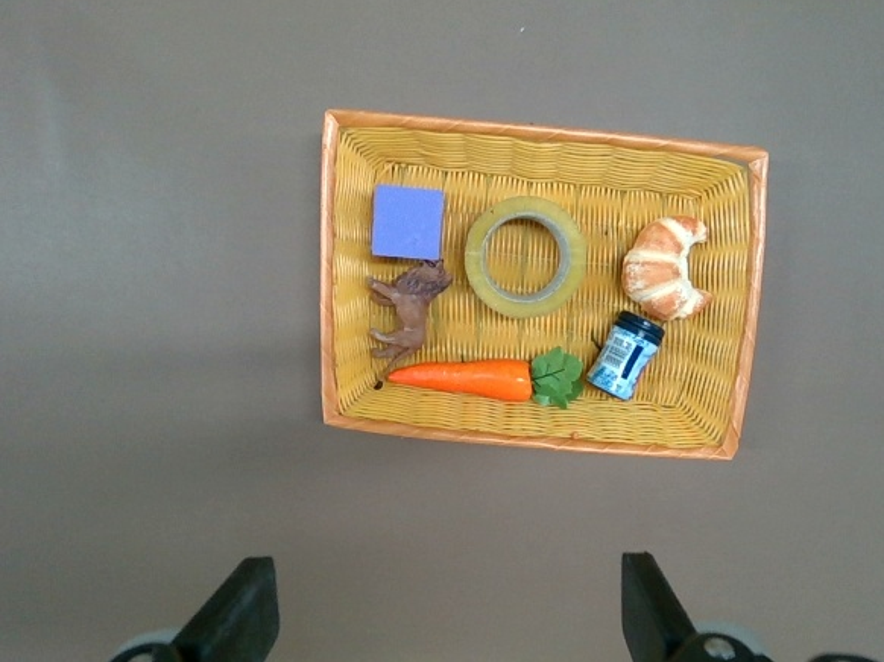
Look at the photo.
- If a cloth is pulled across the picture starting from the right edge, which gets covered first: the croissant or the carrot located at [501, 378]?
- the croissant
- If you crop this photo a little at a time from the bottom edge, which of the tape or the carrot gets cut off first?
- the carrot
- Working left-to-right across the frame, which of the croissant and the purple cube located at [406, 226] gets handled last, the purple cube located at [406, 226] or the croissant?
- the croissant
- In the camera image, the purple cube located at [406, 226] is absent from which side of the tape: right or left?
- right
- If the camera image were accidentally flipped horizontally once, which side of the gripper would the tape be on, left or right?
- left
